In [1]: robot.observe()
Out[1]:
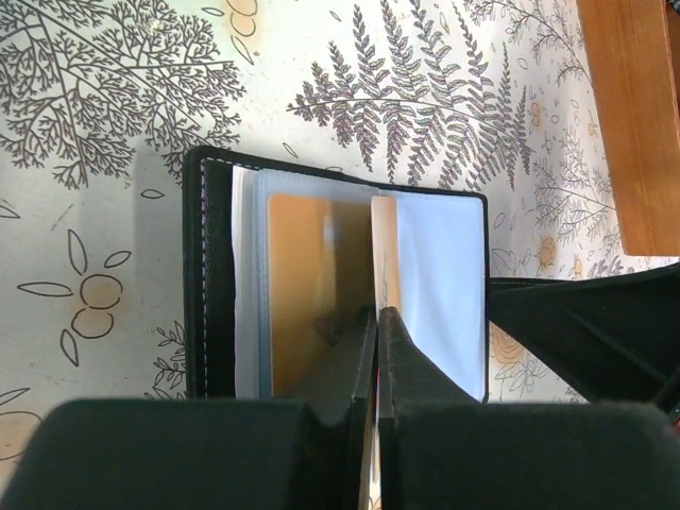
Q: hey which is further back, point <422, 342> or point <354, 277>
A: point <422, 342>
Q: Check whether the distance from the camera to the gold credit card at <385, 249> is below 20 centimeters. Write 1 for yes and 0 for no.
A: 1
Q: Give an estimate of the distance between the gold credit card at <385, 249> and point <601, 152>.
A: approx. 25.4 centimeters
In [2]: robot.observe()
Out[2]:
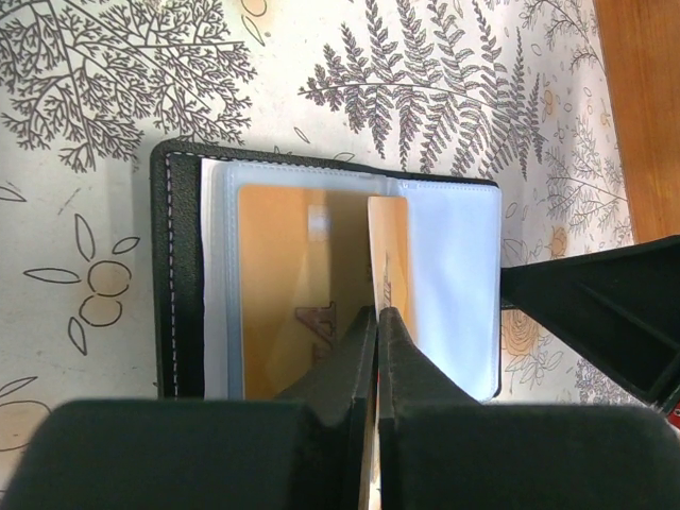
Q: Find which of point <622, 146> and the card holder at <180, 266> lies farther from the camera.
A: point <622, 146>
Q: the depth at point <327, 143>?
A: approx. 15.7 centimeters
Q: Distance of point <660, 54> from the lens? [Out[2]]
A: approx. 26.8 centimeters
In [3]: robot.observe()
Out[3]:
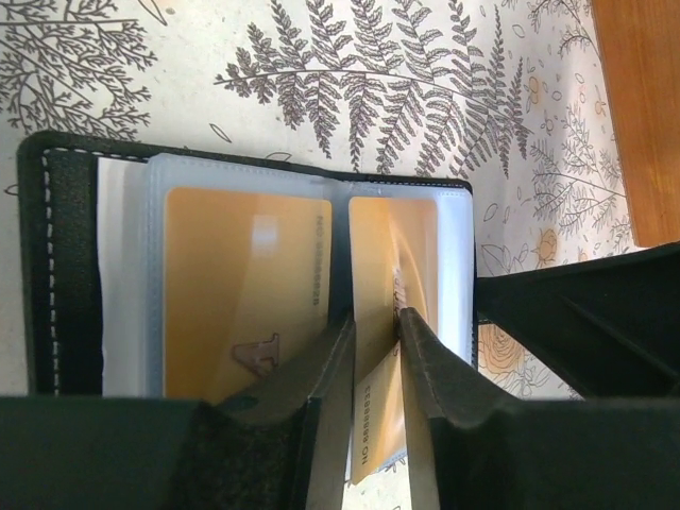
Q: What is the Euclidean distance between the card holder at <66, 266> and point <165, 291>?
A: approx. 2.2 centimeters
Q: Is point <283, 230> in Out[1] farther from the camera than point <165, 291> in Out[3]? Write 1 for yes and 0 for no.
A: 1
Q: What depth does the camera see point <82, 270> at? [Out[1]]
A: approx. 11.9 centimeters
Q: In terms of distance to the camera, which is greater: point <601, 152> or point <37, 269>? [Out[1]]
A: point <601, 152>
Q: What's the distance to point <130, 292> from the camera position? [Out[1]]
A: approx. 12.6 centimeters
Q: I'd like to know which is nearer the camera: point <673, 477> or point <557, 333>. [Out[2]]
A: point <673, 477>
